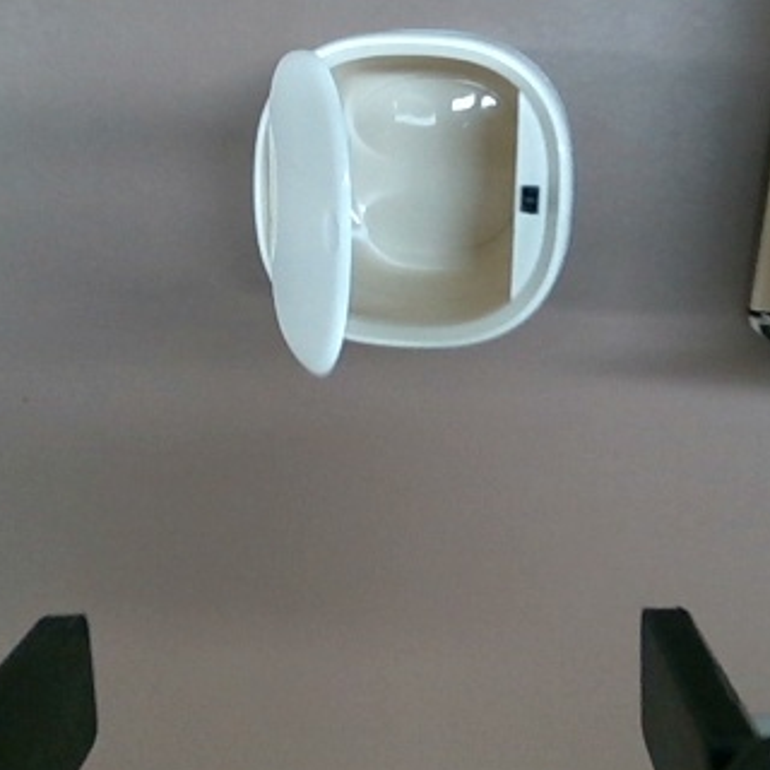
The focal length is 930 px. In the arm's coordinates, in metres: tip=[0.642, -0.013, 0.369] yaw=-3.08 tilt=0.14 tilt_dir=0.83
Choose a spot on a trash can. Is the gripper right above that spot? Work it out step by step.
Trash can: at (417, 208)
Where the gripper would land: (483, 232)
Offset right in the picture ≈ -0.037 m
Offset up in the picture ≈ 0.014 m
Picture right, in the arm's axes = (cos(yaw), sin(yaw)) = (cos(-3.08), sin(-3.08)) = (-0.998, -0.062)
Picture up, in the arm's axes = (-sin(yaw), cos(yaw)) = (0.062, -0.998)
Move = offset right · picture right + offset up · picture up = -0.037 · (-0.998, -0.062) + 0.014 · (0.062, -0.998) = (0.038, -0.012) m
Target = tip + move = (0.642, -0.013) + (0.038, -0.012) = (0.680, -0.025) m
Length of the move = √(0.038² + (-0.012)²) = 0.040 m
Lined up (within 0.02 m)? 0.040 ≥ 0.02, so no
